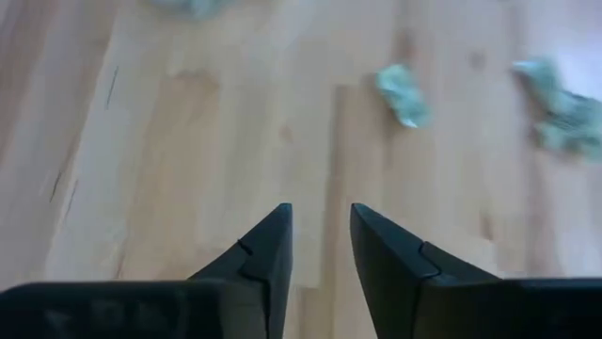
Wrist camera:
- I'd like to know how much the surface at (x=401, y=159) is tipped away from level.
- roughly 0 degrees
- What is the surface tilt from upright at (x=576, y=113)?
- roughly 67 degrees
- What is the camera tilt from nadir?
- roughly 15 degrees
